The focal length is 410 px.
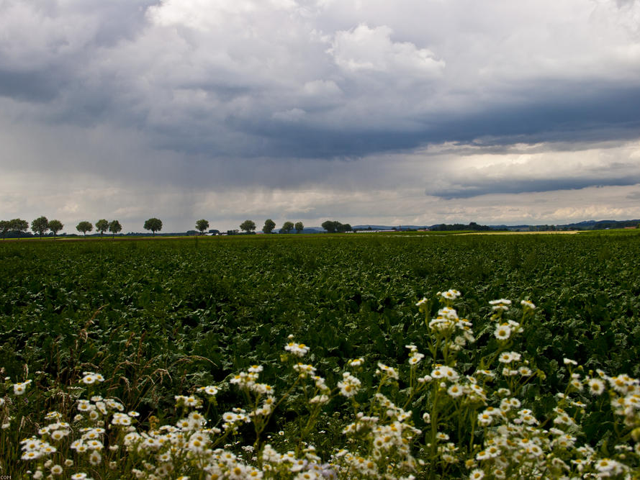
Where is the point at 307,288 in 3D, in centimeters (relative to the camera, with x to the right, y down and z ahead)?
(-34, 134, 1108)

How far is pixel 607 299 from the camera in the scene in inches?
375

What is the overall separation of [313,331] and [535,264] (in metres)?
12.1

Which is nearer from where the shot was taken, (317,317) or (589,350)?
(589,350)

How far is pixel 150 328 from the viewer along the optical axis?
7.42 metres

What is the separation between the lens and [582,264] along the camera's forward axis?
16.1 meters

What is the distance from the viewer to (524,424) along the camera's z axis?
9.56 ft

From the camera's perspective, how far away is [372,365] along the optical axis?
18.6 ft

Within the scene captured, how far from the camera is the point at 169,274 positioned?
1451 centimetres

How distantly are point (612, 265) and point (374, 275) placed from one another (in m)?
9.12

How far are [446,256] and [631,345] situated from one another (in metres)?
14.8

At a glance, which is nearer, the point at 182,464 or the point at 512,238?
the point at 182,464

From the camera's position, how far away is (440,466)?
3.96 m

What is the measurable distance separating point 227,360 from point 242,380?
3904 mm

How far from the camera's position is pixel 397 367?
533 centimetres

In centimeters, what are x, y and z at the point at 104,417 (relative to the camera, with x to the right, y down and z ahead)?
(-214, 176, 397)

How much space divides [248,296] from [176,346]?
3276 millimetres

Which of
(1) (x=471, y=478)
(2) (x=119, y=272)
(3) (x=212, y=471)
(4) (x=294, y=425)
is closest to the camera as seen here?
(3) (x=212, y=471)

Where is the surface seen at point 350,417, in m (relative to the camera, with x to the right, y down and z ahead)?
(0.30, 1.72, 3.93)

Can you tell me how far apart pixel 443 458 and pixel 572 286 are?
10.6 m

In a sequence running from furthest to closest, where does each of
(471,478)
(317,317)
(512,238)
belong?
(512,238), (317,317), (471,478)

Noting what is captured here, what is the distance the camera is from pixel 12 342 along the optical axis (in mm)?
6686

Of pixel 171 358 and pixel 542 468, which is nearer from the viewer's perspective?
pixel 542 468
